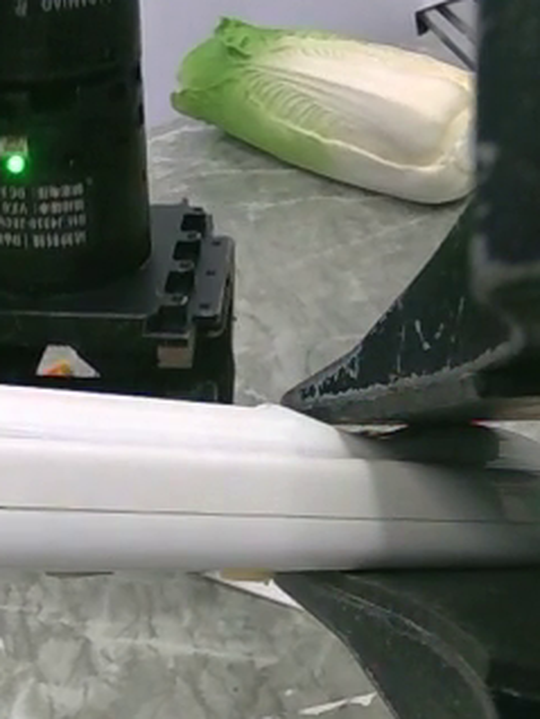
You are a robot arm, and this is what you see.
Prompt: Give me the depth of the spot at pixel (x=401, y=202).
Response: 0.526 m

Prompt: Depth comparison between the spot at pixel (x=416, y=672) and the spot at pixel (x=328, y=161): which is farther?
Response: the spot at pixel (x=328, y=161)

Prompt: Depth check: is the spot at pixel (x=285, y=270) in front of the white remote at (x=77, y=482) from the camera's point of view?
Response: no

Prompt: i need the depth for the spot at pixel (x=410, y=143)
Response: 0.482 m

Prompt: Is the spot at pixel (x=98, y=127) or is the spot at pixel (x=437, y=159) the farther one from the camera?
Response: the spot at pixel (x=437, y=159)

